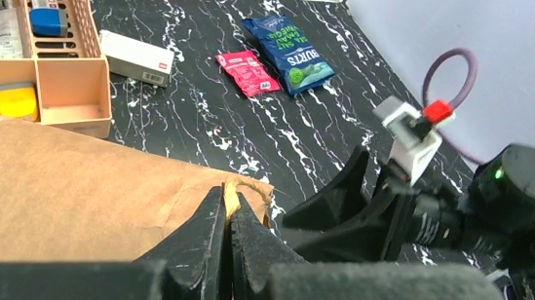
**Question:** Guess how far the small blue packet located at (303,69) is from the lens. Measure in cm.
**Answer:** about 73.3 cm

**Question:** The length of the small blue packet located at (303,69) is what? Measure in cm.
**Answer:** about 17.3 cm

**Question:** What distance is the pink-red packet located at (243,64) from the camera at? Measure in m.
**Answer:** about 0.709 m

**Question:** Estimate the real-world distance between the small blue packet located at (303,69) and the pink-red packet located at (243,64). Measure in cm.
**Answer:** about 11.9 cm

